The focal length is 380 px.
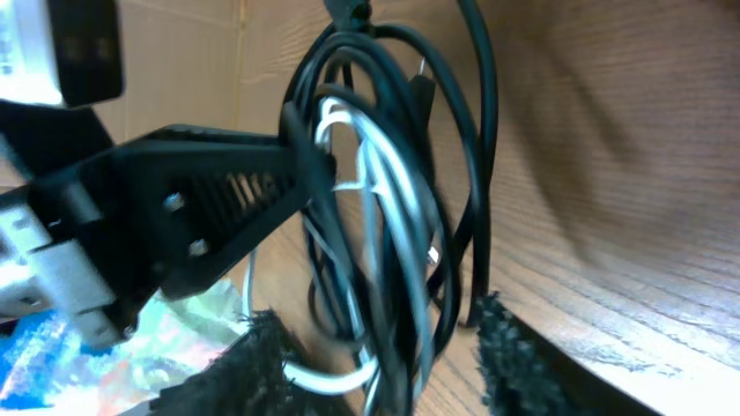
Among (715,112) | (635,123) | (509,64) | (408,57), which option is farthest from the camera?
(408,57)

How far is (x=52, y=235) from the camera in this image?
0.123 metres

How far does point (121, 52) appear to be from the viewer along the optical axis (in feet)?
0.526

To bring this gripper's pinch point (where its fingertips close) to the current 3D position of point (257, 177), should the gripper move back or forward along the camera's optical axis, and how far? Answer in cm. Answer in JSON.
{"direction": "forward", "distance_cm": 5.6}

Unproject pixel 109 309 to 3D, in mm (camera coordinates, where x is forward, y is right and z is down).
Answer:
(134, -93, 37)

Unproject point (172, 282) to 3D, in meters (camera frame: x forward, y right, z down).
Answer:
(0.147, -0.076, 0.030)

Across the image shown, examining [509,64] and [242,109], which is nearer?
[509,64]

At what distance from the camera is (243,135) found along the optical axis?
15.8 cm

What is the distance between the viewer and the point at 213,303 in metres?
0.960

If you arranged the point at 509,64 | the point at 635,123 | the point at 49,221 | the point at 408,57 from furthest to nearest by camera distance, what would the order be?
the point at 408,57 → the point at 509,64 → the point at 635,123 → the point at 49,221

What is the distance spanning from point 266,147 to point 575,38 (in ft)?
0.549

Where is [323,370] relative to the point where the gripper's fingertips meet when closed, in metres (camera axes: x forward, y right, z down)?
(0.351, -0.052, 0.161)

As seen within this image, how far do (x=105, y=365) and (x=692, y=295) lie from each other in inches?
42.02

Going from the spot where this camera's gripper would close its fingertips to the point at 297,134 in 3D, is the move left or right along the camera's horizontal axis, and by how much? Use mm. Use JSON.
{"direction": "left", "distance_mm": 27}

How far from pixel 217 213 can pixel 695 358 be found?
0.200m

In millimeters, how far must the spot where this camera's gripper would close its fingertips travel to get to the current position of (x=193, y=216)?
90

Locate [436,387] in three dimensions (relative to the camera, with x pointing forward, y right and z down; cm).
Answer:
(27.8, 5.2, 13.5)

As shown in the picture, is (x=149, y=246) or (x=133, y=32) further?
(x=133, y=32)

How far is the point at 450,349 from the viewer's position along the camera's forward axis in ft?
0.877

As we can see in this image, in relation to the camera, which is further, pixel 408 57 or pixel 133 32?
pixel 133 32

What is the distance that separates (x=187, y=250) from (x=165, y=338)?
93.0 centimetres

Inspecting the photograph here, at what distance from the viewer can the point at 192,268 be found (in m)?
0.147

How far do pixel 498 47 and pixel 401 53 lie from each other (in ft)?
0.350

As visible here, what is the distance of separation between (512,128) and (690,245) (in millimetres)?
107

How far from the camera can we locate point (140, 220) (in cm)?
13.8

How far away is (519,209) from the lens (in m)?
0.220

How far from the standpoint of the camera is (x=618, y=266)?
6.87 inches
